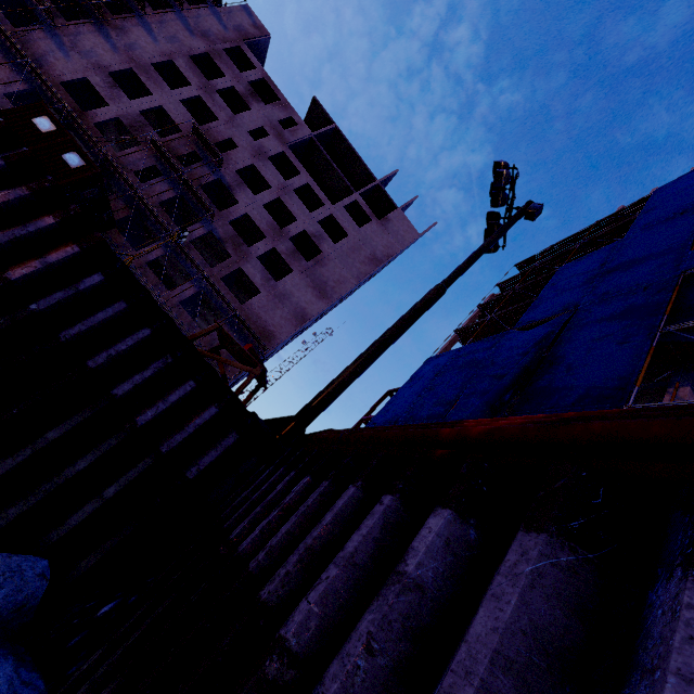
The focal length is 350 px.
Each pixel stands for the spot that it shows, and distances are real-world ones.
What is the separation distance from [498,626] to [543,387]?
46.9 ft

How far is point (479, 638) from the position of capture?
109cm

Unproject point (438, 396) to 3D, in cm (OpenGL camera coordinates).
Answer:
(520, -280, -1969)

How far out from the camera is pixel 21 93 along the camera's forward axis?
27.5 meters

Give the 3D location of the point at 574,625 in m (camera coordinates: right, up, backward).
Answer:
(0.68, -0.84, -1.05)

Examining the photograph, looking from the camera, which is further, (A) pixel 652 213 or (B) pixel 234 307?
(B) pixel 234 307

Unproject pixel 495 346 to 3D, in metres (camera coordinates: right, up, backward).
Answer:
(8.34, 0.03, -19.56)

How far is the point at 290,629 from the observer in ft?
5.64

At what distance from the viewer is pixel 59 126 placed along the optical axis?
20.0m

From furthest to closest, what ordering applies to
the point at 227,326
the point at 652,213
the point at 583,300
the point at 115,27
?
the point at 115,27 > the point at 227,326 > the point at 652,213 > the point at 583,300

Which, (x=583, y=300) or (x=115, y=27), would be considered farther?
(x=115, y=27)

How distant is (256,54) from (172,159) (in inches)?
853

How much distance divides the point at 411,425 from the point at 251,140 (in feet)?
128

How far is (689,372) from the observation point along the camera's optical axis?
1176cm

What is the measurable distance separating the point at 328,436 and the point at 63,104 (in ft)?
118

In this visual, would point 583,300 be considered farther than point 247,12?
No

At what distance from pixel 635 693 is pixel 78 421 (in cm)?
552

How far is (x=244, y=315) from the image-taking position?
30.1 m

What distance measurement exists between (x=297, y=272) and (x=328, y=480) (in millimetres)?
31788

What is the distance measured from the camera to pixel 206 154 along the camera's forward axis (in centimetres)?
3225

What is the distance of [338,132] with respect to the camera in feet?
133

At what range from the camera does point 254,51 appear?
129ft

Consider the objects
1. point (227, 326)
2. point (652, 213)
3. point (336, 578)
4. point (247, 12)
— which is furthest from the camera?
point (247, 12)
